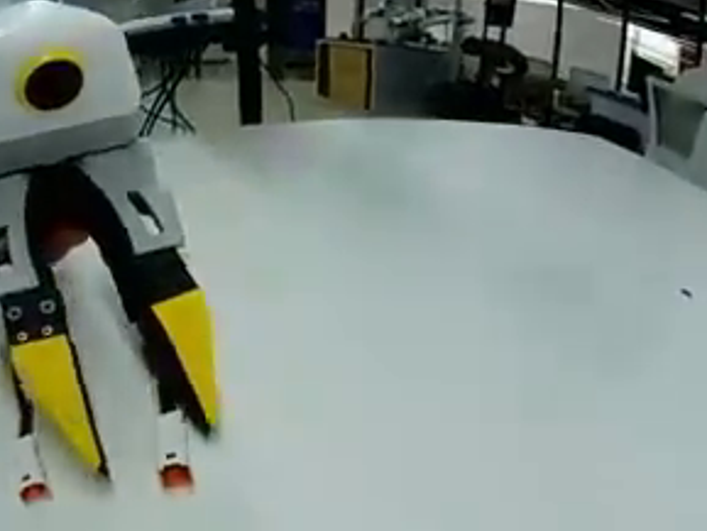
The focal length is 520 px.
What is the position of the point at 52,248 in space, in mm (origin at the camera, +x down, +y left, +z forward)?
(-13, 134, 207)

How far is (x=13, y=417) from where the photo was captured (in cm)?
16.3

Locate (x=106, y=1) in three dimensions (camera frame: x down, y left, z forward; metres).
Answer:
(-3.346, 2.600, 5.128)

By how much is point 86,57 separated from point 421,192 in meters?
0.320

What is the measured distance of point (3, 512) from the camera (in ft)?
0.406

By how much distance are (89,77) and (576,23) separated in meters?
6.054

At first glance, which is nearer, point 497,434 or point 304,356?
point 497,434

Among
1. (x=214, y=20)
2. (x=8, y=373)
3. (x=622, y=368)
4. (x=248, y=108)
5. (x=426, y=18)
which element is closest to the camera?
(x=8, y=373)

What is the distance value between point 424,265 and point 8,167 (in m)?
0.228

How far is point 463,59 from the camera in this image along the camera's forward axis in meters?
4.792

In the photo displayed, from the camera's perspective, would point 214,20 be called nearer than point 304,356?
No

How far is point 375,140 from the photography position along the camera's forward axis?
0.612 m

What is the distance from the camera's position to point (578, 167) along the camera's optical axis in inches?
26.30

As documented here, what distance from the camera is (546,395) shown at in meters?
0.214

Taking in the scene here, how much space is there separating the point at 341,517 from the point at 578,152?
0.786 meters

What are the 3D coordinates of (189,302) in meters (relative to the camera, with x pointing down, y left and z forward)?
(0.012, 0.059, 0.180)

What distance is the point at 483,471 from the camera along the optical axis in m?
0.170

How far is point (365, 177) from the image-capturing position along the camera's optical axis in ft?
1.529

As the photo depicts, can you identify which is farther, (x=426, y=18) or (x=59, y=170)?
(x=426, y=18)

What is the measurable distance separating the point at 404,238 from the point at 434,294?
2.85 inches

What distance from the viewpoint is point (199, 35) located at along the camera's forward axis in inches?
22.41

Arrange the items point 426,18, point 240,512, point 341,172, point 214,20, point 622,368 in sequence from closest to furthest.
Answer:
point 240,512 < point 622,368 < point 341,172 < point 214,20 < point 426,18

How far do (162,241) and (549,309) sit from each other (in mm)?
209
